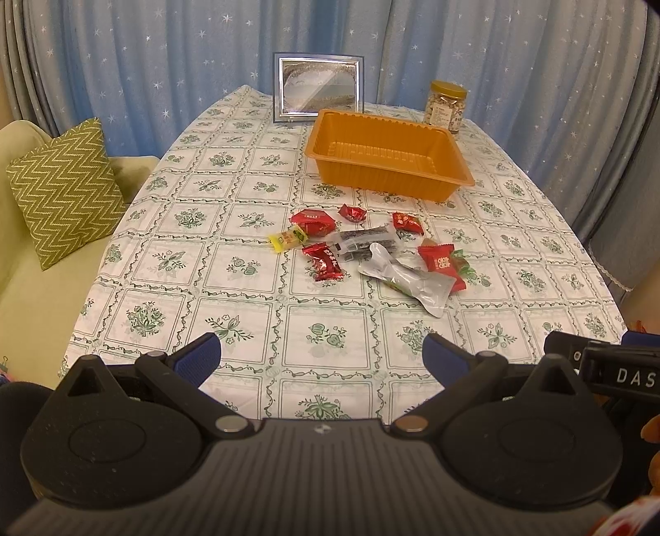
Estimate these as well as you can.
Weighing the surface at <170, 82> against the surface at <281, 346> for camera distance, the nearer is the surface at <281, 346>.
Relative to the camera, the surface at <367, 185> sits at a depth of 487 mm.
The real-world distance between the surface at <170, 82> and the surface at <100, 116> is approximately 352 mm.
Comparing the surface at <100, 116> with the surface at <526, 387>, the object at greater depth is the surface at <100, 116>.
The estimated depth of the surface at <394, 322> from the camera is 322 mm.
The scene depth at the surface at <472, 322> is 324 mm.
